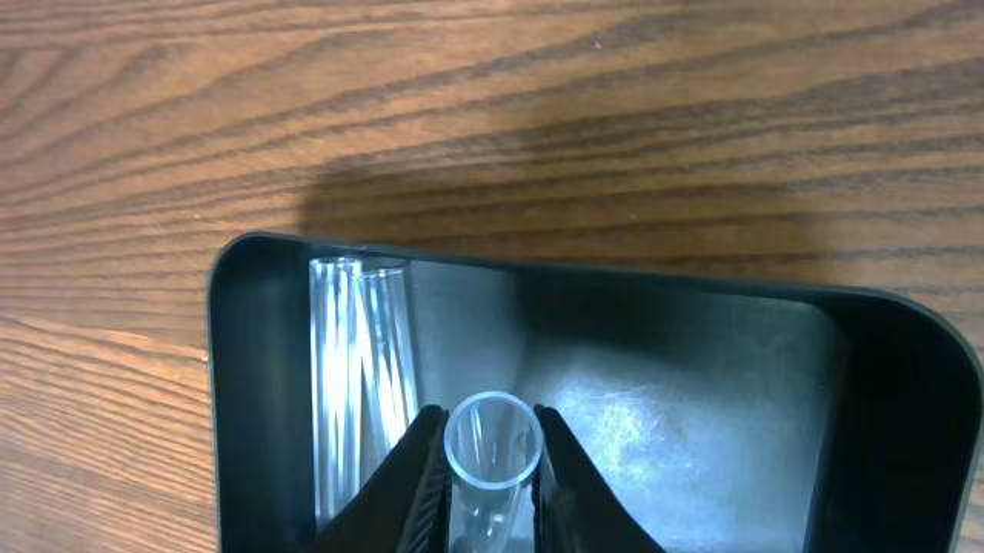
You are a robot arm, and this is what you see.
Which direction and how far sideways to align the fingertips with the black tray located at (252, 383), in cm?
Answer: It's 8.2 centimeters to the left.
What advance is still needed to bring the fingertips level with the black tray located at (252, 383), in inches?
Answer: Roughly 1.9 inches.
